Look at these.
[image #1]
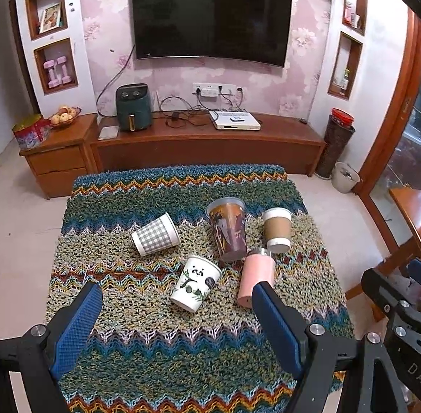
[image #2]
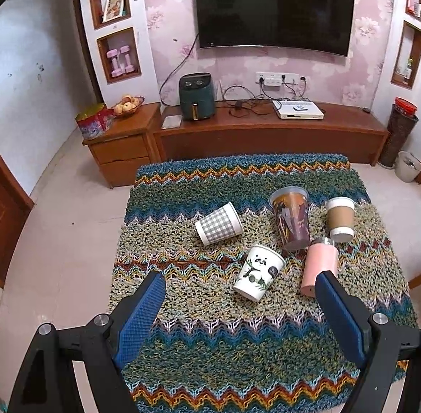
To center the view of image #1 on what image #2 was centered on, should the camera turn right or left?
left
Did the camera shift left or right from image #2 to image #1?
right
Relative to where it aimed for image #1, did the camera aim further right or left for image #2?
left
